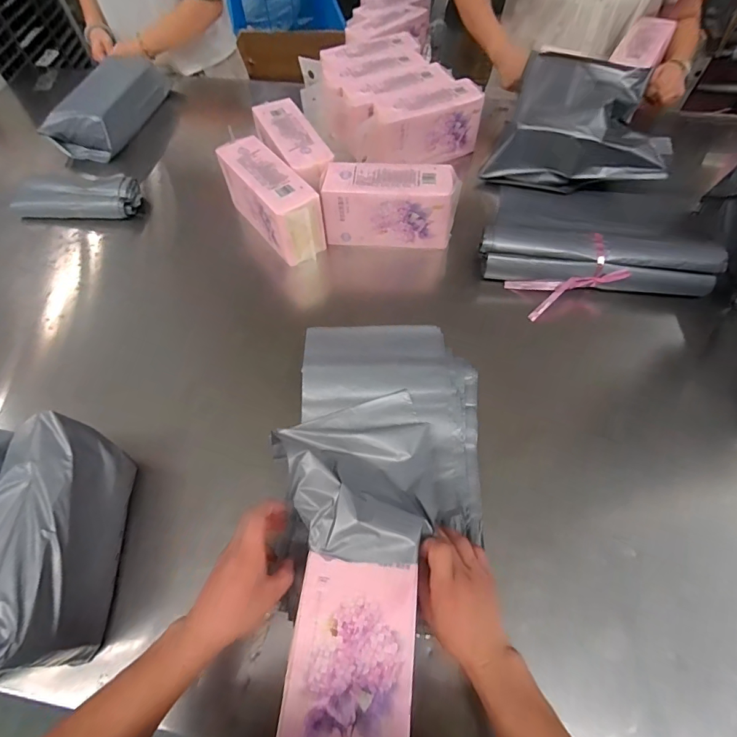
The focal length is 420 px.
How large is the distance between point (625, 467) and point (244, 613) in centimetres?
83.6

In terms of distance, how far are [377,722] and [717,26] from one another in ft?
5.851

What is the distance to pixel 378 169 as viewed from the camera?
78.8 centimetres

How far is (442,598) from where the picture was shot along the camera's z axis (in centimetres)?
44.5

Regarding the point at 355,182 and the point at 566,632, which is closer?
the point at 566,632

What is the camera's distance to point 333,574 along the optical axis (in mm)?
471

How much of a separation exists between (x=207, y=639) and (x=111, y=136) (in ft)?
3.640

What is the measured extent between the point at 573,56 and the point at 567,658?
3.862 ft

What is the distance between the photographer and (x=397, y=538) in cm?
47.4

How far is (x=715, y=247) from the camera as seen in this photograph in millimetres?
809

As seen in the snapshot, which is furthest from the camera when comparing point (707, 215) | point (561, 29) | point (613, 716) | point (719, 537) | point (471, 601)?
point (561, 29)

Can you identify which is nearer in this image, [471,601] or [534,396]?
[471,601]

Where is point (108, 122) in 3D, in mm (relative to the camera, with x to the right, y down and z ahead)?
(-615, -583, 995)

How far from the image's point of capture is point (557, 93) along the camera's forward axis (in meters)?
0.875

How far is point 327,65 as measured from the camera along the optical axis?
1.003 meters

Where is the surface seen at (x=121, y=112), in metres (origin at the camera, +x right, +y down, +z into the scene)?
(-0.602, -0.623, 1.026)

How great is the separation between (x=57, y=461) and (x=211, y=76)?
1.305m

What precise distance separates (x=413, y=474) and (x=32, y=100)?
1569 millimetres

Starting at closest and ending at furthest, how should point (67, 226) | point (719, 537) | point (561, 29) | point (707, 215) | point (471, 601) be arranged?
point (471, 601) → point (719, 537) → point (707, 215) → point (67, 226) → point (561, 29)

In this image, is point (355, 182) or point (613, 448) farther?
point (613, 448)

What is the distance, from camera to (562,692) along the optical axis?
0.474 metres

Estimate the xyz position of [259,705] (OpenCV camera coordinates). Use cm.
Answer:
(-13.1, 40.5, 50.6)

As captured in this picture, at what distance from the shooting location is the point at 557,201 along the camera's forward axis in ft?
3.293
